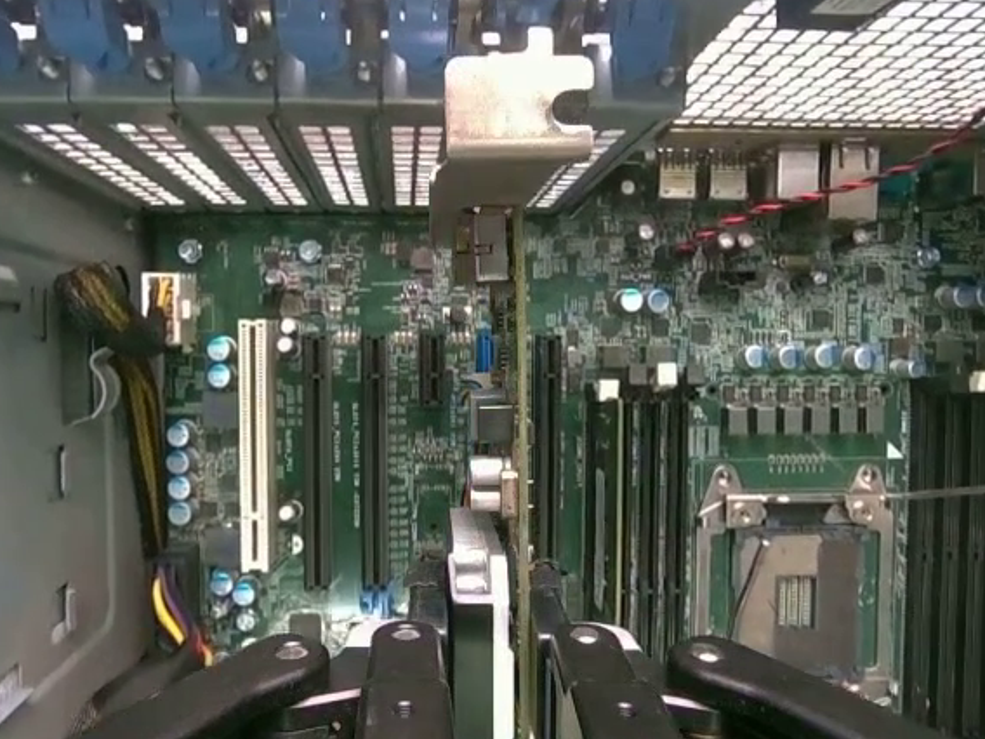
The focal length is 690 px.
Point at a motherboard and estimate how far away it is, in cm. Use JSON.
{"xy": [723, 374], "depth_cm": 25.5}
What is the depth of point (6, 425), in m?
0.163
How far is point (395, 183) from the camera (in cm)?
20.5
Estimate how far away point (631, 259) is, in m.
0.252
